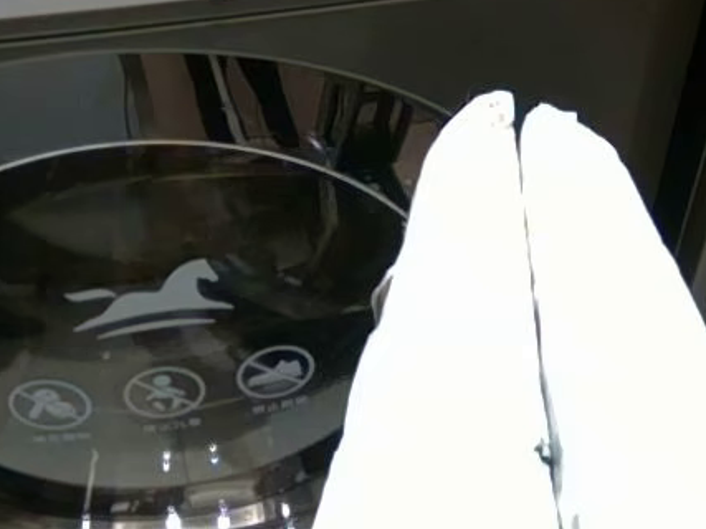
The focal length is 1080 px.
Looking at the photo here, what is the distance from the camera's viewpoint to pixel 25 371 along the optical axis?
2.389 feet

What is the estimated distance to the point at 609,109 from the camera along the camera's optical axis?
0.623 metres

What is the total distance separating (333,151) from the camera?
2.019 ft

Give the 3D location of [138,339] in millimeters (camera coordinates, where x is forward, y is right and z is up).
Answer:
(721, -140, -48)

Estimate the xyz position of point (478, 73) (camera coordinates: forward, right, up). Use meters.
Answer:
(0.580, 0.068, 0.104)

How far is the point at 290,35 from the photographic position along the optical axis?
53.6 centimetres

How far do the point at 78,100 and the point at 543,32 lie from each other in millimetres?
243

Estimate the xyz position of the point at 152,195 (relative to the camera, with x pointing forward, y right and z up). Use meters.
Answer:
(0.626, -0.114, 0.040)

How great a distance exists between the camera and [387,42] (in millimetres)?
550

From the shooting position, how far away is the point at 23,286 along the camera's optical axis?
0.669 meters

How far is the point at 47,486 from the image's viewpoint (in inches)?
33.13

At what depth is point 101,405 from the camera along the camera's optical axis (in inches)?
30.08

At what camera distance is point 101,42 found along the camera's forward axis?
1.692ft

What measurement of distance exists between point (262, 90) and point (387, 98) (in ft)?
0.225

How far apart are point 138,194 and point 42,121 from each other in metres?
0.080

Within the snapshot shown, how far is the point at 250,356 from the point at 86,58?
0.282 metres
